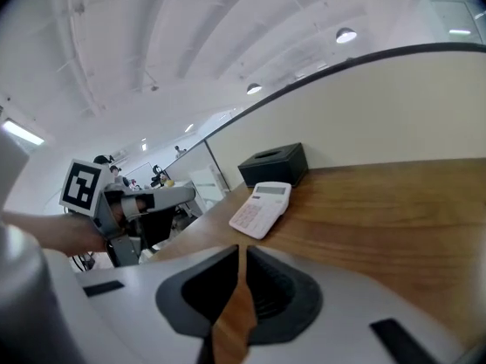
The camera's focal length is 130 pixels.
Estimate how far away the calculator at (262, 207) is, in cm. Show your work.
Real span: about 15.3 cm
Edges: (244, 234), (282, 181)
Span in pixels = sqrt((282 - 244)^2 + (234 - 181)^2) = 65 px
Depth = focal length * real span / span in pixels = 130 * 15.3 / 65 = 30.6 cm
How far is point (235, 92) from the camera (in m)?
4.52
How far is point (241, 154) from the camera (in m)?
0.61
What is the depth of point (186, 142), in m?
4.74
